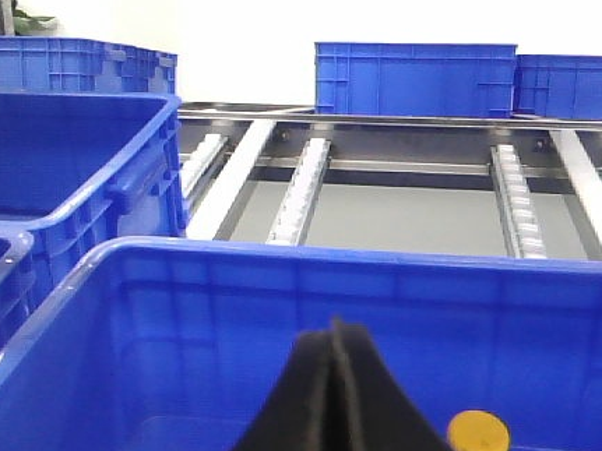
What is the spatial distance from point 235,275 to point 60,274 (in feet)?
0.485

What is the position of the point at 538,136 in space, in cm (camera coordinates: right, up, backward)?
(37.9, 14.3, -108.7)

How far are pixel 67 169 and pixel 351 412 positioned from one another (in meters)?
0.808

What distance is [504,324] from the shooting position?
1.565ft

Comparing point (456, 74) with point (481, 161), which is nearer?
point (481, 161)

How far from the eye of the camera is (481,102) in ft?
4.714

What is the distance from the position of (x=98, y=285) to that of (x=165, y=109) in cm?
31.5

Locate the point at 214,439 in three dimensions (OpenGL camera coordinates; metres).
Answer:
(-0.067, -0.164, -0.544)

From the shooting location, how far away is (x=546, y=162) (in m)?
1.092

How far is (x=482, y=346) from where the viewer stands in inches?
19.22

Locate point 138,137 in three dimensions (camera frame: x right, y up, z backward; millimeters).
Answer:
(-159, 87, -678)

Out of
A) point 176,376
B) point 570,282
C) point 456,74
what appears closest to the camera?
point 570,282

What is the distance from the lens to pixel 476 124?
111.6 cm

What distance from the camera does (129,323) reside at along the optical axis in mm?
517

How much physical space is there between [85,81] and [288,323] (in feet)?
3.789

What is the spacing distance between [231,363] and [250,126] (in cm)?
66.5

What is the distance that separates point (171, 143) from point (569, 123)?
0.678 m

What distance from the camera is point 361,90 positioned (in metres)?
1.467

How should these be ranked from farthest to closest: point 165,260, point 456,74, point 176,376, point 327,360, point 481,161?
point 456,74 > point 481,161 > point 176,376 > point 165,260 > point 327,360

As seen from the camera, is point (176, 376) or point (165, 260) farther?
point (176, 376)

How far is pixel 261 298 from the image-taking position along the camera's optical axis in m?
0.497

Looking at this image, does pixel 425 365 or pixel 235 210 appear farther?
pixel 235 210

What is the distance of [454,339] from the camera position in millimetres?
489
